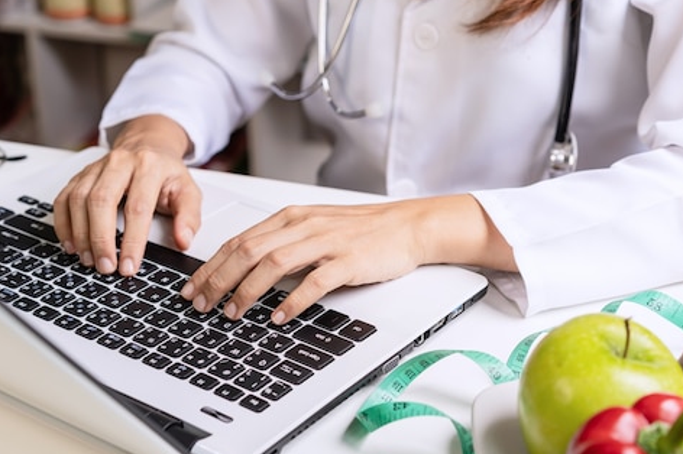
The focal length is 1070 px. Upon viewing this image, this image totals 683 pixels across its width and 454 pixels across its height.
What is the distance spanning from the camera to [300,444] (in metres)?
0.75

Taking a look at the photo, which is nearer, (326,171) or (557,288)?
(557,288)

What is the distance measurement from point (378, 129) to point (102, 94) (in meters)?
1.41

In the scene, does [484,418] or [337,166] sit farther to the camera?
[337,166]

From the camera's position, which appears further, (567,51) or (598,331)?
(567,51)

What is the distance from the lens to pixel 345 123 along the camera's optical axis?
1.34 m

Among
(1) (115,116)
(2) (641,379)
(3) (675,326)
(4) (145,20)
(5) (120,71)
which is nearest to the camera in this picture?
(2) (641,379)

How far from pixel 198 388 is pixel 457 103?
59 centimetres

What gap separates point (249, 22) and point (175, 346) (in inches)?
26.4

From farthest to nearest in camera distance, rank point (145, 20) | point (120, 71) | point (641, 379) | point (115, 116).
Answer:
point (120, 71) > point (145, 20) > point (115, 116) > point (641, 379)

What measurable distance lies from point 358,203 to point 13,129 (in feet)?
5.60

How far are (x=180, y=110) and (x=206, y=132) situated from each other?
45 mm

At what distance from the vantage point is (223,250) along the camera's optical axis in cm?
89

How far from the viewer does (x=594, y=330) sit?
670 millimetres

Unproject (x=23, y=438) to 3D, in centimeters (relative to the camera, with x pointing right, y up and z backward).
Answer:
(-22, -15, -76)

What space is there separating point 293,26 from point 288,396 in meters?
0.78

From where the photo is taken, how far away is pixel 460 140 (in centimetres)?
127

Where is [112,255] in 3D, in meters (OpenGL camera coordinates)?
(-0.20, -0.02, -0.93)

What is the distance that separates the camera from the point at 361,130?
1328mm

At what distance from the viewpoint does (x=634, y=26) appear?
1.15m

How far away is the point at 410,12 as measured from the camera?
3.96ft

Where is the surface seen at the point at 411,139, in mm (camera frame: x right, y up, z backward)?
(85, 106, -1291)

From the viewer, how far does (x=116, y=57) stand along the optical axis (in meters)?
2.54
